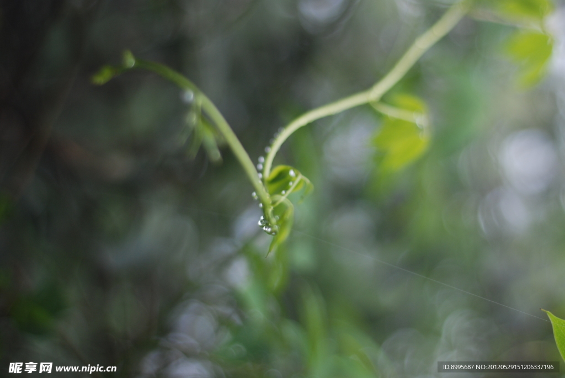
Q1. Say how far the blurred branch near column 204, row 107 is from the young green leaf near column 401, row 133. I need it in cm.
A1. 7.3 centimetres.

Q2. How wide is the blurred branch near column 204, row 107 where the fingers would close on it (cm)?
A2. 0.3 centimetres.

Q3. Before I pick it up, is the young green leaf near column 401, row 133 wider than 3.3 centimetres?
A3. Nope.

